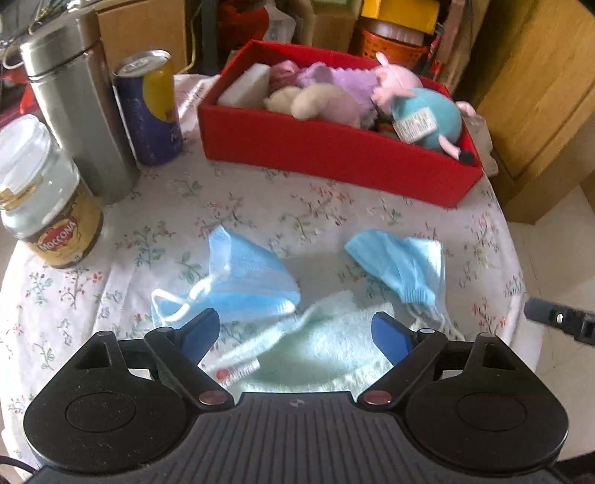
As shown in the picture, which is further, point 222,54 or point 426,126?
point 222,54

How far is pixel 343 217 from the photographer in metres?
0.259

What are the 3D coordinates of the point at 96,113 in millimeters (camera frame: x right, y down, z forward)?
(-155, -107, 154)

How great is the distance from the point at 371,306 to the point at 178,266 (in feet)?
0.534

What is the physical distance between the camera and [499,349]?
7.3 centimetres

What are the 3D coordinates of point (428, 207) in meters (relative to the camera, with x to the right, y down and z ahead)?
(0.146, -0.048, 0.281)

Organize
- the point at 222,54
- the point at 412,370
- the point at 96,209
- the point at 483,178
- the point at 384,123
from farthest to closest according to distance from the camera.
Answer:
1. the point at 222,54
2. the point at 483,178
3. the point at 384,123
4. the point at 96,209
5. the point at 412,370

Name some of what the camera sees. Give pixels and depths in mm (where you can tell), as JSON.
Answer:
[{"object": "pale green towel", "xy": [334, 354], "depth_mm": 193}, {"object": "Moccona jar", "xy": [41, 197]}, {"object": "steel flask", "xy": [74, 104]}, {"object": "red box", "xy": [334, 164], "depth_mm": 256}, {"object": "white sponge", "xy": [247, 88], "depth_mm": 243}]

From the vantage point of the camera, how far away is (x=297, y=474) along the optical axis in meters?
0.038

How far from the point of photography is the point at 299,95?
0.204 meters

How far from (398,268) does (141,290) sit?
211 millimetres

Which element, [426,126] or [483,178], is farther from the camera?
[483,178]

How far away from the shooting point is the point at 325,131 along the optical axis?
22.2cm

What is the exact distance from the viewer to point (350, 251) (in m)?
0.234

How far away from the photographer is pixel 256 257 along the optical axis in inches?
6.93

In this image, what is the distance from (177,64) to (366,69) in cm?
46.8

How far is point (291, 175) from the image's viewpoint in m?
0.273

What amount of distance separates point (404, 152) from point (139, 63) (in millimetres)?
251
